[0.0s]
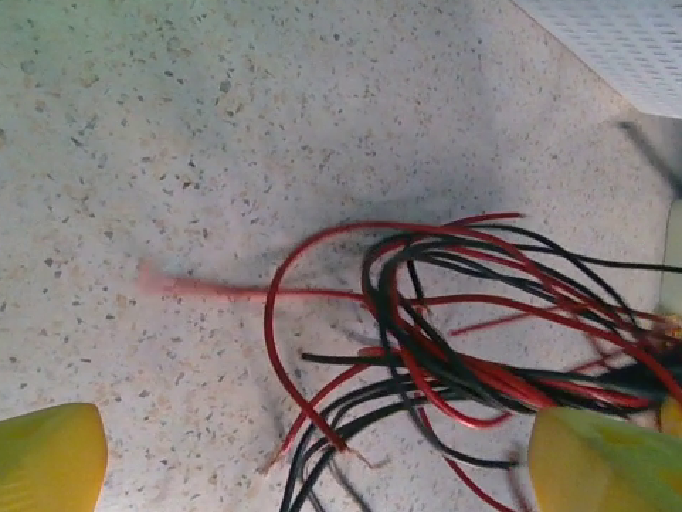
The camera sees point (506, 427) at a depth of 35.2 cm.
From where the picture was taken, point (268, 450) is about 22.3 cm away.
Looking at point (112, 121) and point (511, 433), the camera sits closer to point (112, 121).
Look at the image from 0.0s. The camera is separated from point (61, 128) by 15.9 cm.
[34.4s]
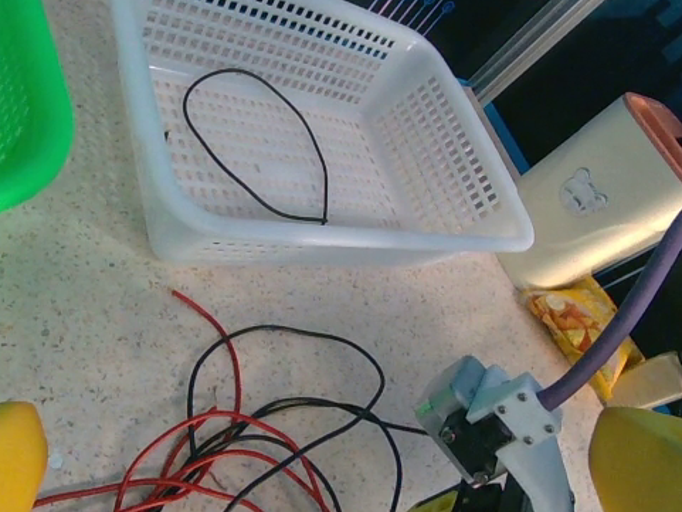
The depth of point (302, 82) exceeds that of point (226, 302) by 15.5 cm.
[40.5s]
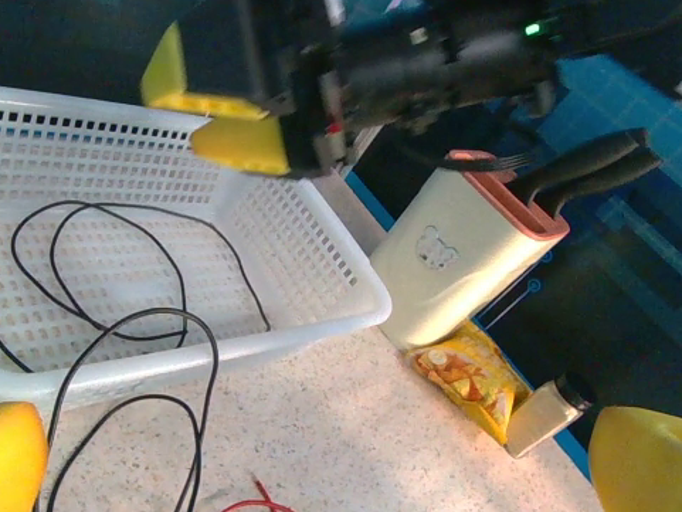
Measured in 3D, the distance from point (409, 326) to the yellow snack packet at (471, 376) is 8.3 cm.
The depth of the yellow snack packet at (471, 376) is 60.5 cm.
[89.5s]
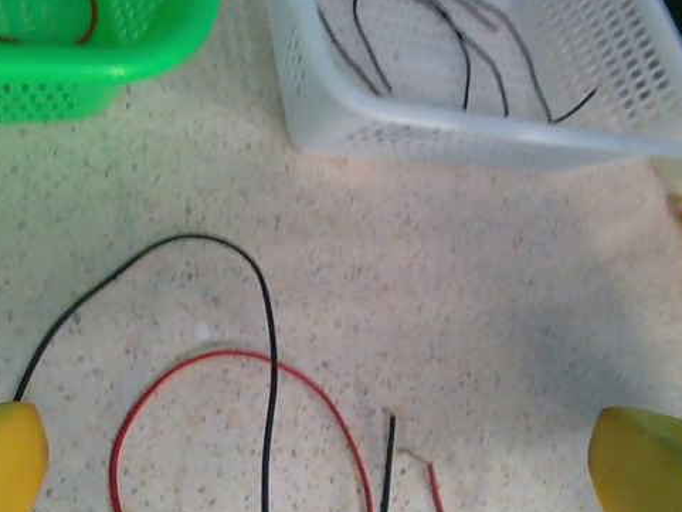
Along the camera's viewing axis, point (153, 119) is 31.9 cm out.
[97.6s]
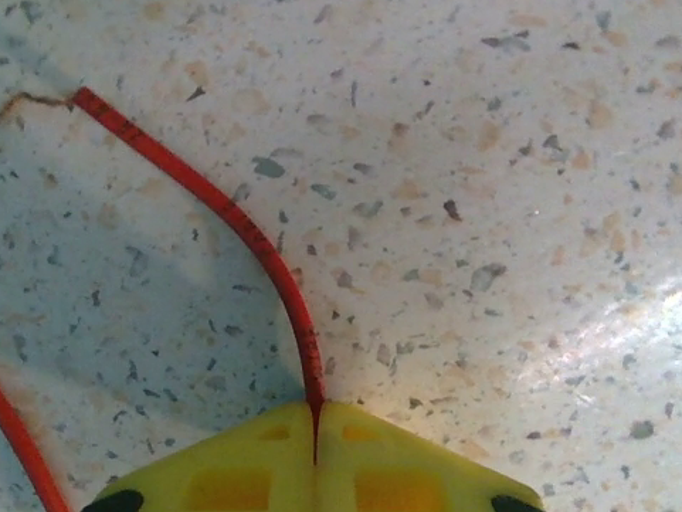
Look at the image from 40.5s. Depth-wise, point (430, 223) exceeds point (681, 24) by 35.5 cm.
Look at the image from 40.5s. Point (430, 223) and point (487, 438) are 24.1 cm apart.
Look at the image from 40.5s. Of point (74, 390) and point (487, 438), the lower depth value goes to point (74, 390).
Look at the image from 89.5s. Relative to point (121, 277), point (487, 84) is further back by 19.8 cm.
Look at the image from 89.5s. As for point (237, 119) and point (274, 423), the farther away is point (237, 119).
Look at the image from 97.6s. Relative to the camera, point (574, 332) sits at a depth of 9.0 cm.
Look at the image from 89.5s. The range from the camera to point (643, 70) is 45.6 cm.
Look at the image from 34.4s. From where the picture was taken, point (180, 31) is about 44.6 cm away.
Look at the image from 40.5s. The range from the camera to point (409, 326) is 62.2 cm.
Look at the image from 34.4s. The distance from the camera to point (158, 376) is 33.5 cm.
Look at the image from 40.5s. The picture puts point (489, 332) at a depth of 79.8 cm.
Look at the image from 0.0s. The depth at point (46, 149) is 15.7 cm.
